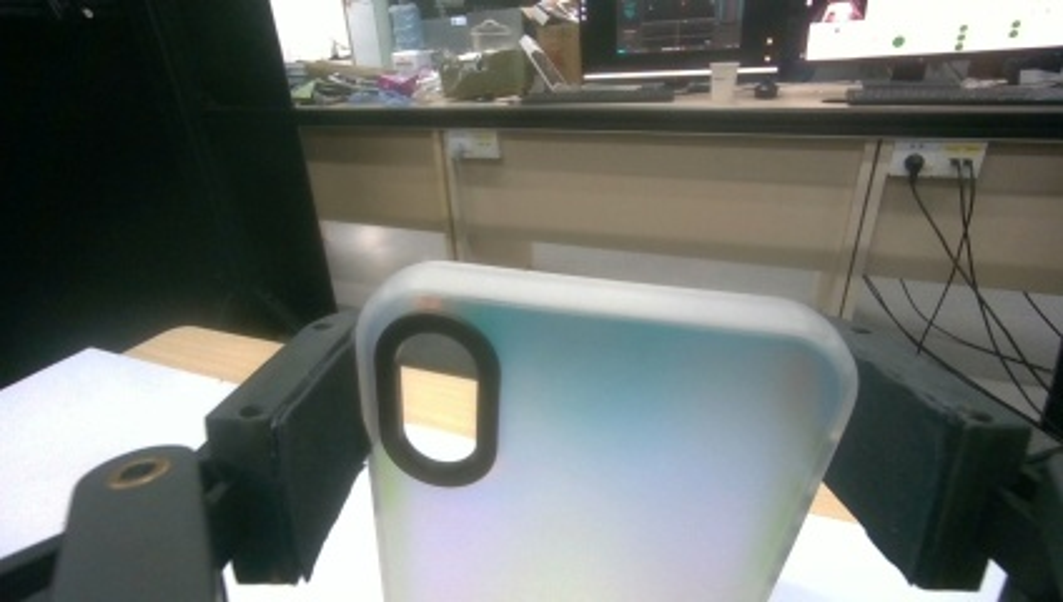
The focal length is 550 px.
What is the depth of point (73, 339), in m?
1.214
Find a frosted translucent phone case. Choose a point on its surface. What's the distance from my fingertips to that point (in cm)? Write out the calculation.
Where the fingertips would meet: at (574, 343), depth ≈ 11.2 cm
Frosted translucent phone case: at (678, 390), depth ≈ 7.7 cm
Forward = object depth − fingertip depth = 7.7 − 11.2 = -3.5 cm
Right of the fingertips ≈ 1.2 cm
Down from the fingertips ≈ 0.4 cm
Total distance = √(forward² + right² + down²) = √((-3.5)² + 1.2² + 0.4²) = 3.7 cm
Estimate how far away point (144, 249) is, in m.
1.344
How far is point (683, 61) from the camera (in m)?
1.718
